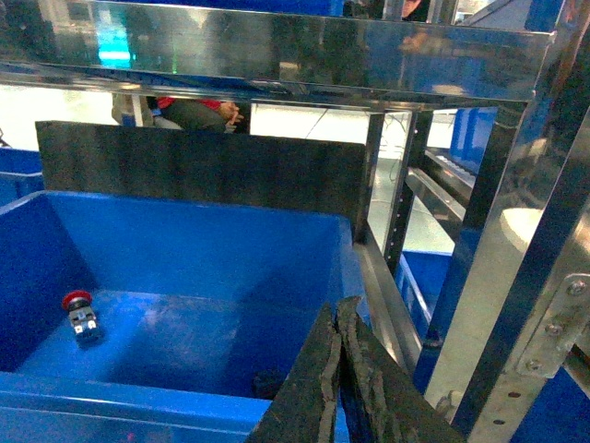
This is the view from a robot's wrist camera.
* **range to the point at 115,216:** 55 cm.
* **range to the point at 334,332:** 8 cm.
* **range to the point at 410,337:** 54 cm.
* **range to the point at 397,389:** 7 cm.
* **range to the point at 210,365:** 49 cm.
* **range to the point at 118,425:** 25 cm.
